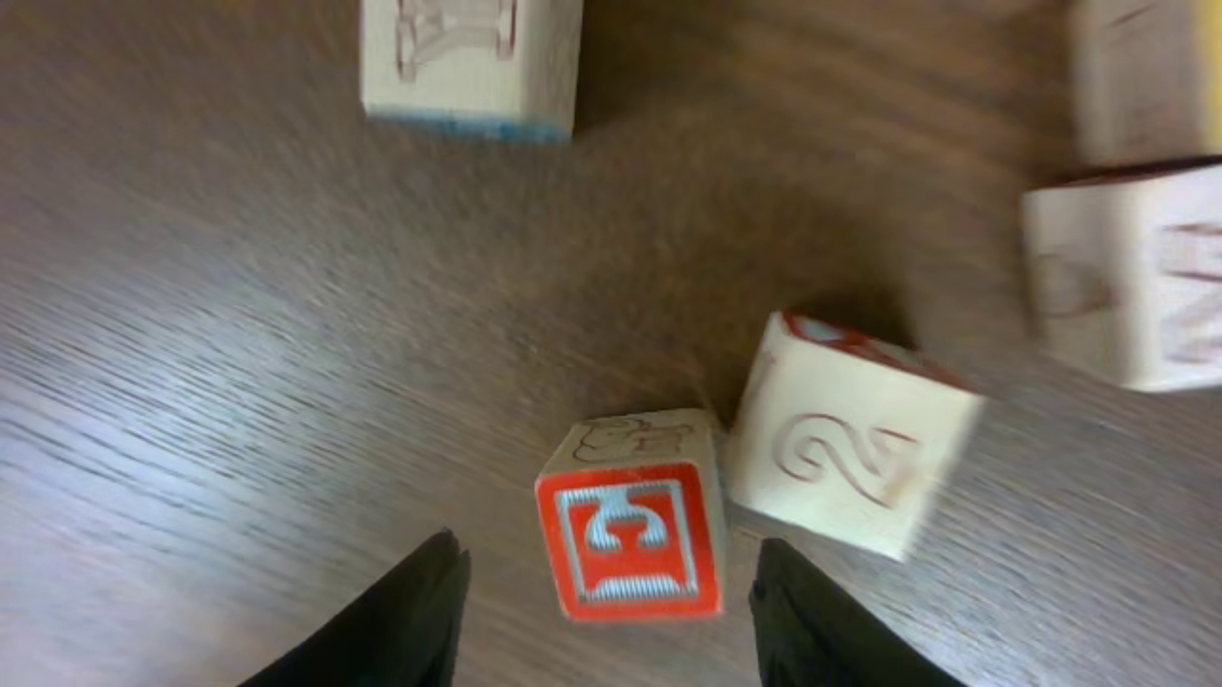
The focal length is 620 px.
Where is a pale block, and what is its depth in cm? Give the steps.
Pixel: (1121, 229)
Edges: (1123, 176), (1123, 386)
Apparent span = 386 − 176 = 210 px
Real span ≈ 3.0 cm
Distance = focal length × real span / apparent span = 620 × 3.0 / 210 = 8.9 cm
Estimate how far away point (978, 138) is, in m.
0.112
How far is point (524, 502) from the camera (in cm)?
14.7
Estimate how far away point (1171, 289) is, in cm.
8.4
